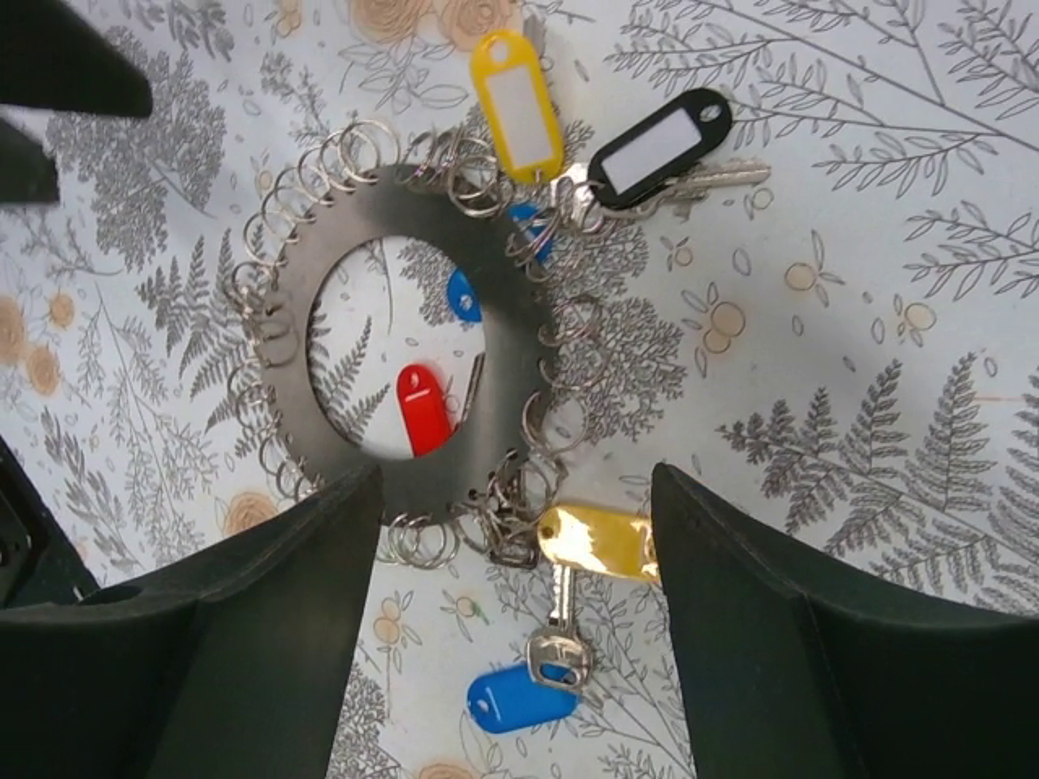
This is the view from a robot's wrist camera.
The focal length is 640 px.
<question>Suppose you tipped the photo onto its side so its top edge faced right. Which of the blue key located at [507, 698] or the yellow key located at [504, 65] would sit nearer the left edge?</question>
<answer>the blue key</answer>
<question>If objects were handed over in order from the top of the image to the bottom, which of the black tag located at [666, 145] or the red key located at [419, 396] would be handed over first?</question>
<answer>the black tag</answer>
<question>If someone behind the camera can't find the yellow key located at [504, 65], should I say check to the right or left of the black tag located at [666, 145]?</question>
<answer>left</answer>
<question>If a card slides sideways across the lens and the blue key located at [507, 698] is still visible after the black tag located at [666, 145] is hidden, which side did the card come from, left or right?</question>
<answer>right</answer>
